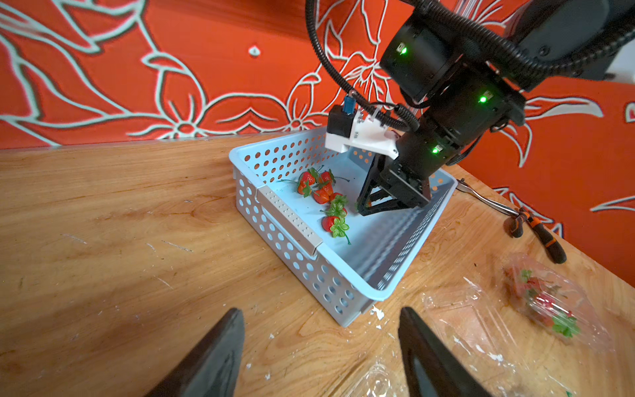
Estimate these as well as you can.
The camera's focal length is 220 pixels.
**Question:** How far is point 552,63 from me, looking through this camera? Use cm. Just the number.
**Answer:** 17.4

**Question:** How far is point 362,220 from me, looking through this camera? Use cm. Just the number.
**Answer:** 35.2

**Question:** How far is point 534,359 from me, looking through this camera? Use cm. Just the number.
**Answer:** 26.3

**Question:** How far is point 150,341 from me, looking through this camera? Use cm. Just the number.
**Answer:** 17.8

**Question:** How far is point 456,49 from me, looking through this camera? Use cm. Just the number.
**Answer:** 19.9

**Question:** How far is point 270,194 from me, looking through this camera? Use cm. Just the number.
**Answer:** 21.5

